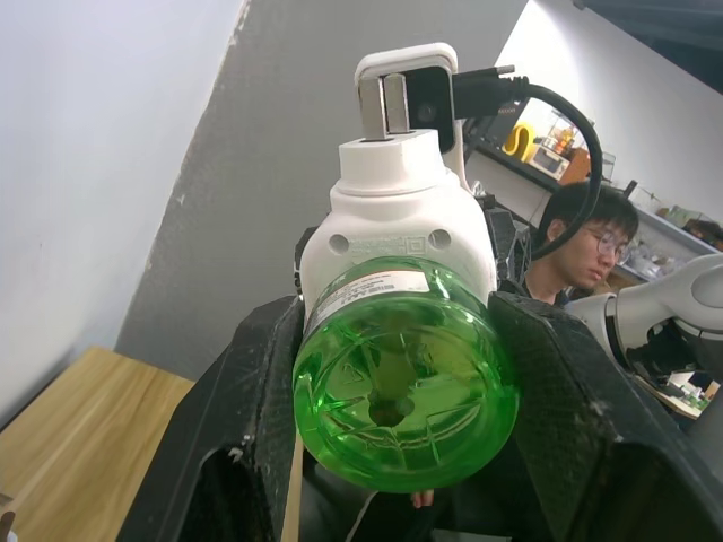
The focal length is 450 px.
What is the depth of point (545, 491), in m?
0.07
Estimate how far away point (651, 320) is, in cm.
30.8
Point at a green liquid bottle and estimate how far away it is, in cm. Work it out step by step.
Location: (408, 395)
Edges: (349, 271), (442, 486)
Apparent size = √((442 - 349)² + (486 - 271)²) = 234 px
Physical size ≈ 4.7 cm
Distance = focal length · physical size / apparent size = 450 · 4.7 / 234 = 9.0 cm
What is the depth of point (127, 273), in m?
0.61
